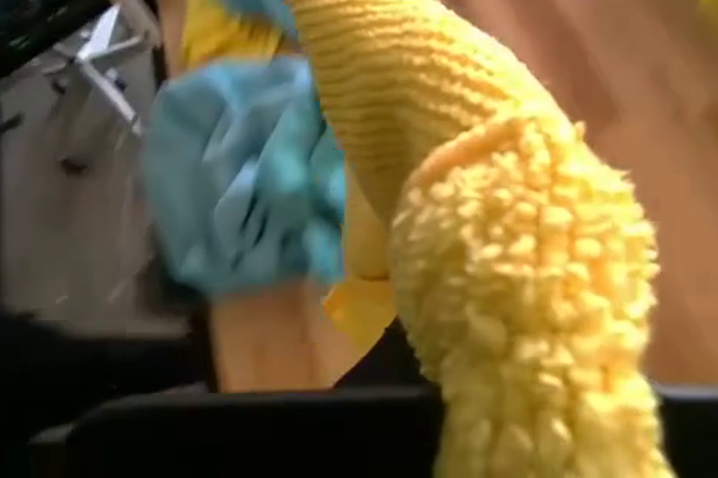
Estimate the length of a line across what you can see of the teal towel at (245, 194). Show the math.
Physical size ≈ 18.2 cm
Opposite edges: (231, 63), (255, 286)
Size in pixels = √((255 − 231)² + (286 − 63)²) = 224 px
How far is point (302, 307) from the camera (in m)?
0.43
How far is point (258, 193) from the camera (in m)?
0.34
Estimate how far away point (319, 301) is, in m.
0.42
